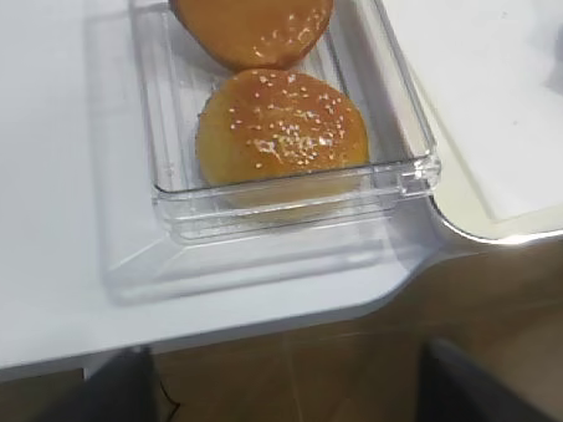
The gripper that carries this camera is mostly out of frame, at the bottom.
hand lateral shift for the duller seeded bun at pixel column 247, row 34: 1.7cm left.
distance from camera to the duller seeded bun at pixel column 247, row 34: 34.8cm.
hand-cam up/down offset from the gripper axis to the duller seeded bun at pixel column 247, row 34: 6.8cm up.
